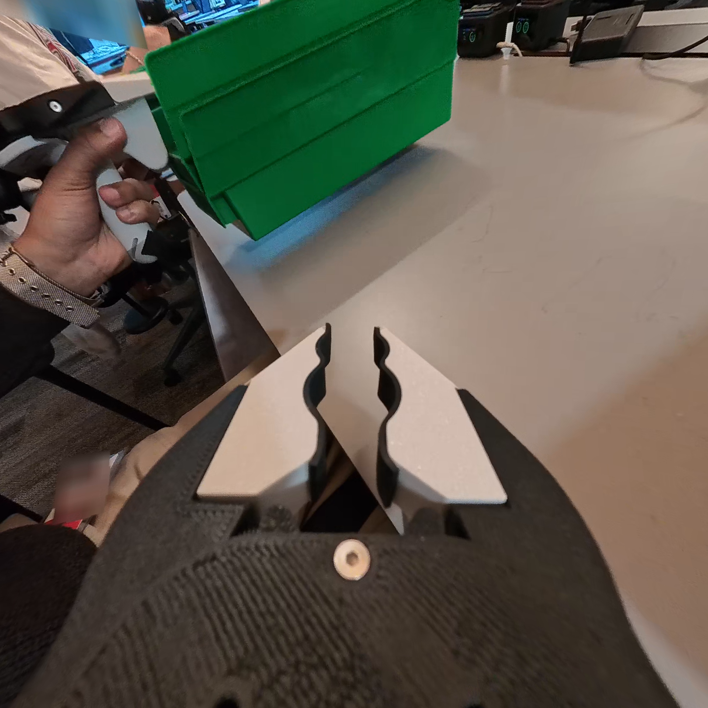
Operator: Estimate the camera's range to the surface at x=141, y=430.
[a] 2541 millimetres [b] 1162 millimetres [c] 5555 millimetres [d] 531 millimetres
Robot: b
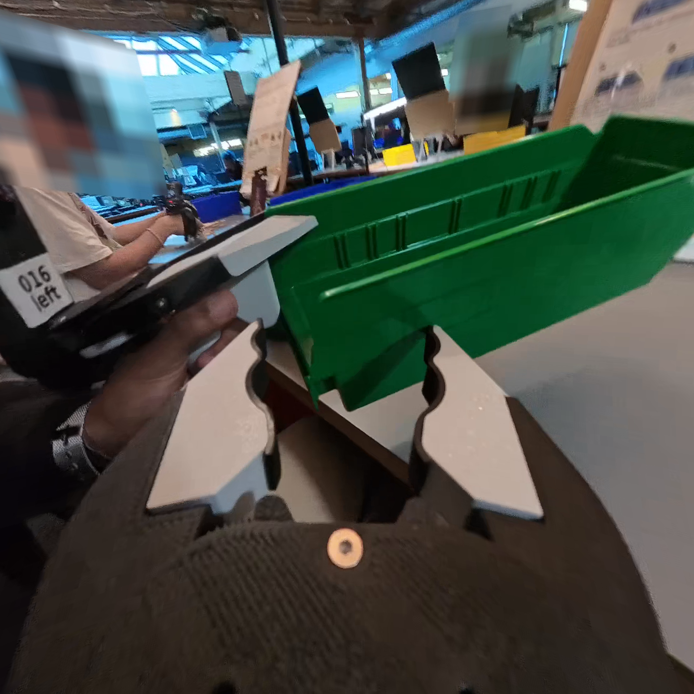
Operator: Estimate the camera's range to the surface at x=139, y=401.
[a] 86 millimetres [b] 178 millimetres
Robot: b
